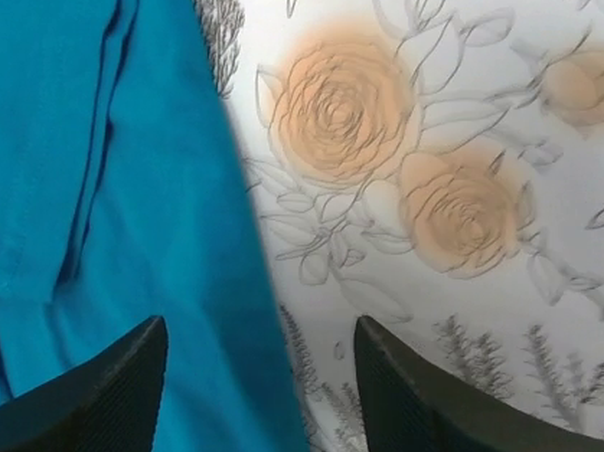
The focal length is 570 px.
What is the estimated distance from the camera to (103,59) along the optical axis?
17.3cm

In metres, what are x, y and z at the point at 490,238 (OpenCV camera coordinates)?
(0.045, 0.003, 0.138)

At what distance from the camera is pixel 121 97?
6.81 inches

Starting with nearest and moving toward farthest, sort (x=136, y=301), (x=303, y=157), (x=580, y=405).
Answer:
(x=580, y=405), (x=303, y=157), (x=136, y=301)

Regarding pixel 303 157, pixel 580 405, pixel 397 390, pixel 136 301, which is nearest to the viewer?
pixel 397 390

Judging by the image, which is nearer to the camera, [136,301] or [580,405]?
[580,405]

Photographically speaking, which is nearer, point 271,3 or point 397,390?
point 397,390

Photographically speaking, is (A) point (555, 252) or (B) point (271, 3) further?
(B) point (271, 3)

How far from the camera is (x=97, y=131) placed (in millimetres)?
176

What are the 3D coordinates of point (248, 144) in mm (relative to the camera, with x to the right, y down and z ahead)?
(-15, -23, 163)

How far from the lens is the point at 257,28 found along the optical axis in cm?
15.9

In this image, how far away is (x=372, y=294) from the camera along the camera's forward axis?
0.151 metres

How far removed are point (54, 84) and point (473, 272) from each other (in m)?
0.140

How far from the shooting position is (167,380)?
17.5 cm

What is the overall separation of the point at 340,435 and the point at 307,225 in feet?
0.198

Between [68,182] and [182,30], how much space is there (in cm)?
6.1

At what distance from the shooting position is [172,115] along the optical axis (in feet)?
0.544

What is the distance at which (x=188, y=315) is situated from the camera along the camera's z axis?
0.553 ft

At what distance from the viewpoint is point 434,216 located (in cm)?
14.3

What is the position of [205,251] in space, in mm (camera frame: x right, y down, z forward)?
(-28, 7, 164)

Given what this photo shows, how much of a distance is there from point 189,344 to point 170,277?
0.070 feet

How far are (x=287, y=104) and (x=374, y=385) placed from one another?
0.079 meters
